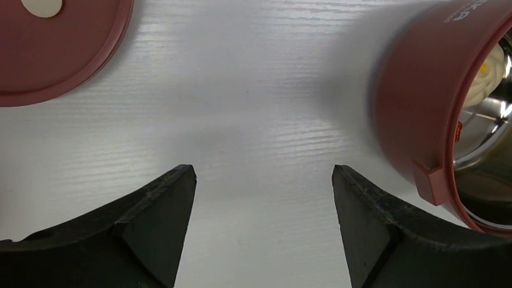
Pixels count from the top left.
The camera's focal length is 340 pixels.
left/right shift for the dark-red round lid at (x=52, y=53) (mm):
121 left
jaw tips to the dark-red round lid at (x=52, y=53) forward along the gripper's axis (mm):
73
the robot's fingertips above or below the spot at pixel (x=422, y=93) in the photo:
below
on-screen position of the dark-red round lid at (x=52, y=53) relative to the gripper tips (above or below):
above
